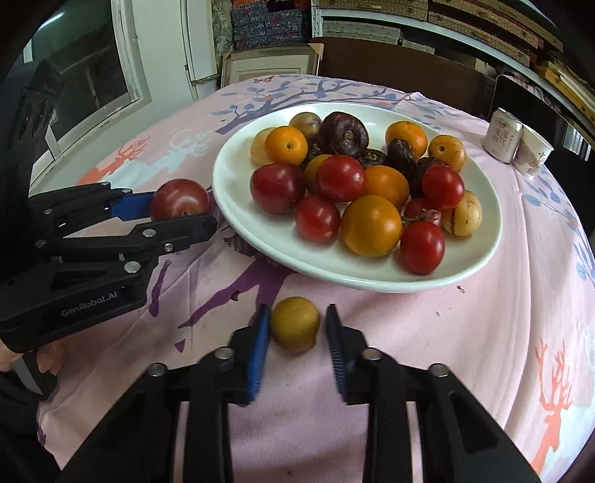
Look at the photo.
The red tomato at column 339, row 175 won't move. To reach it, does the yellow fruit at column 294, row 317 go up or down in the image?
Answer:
Up.
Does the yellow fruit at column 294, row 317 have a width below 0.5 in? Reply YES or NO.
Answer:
NO.
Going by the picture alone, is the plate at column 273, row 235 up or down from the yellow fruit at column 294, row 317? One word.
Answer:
Up.
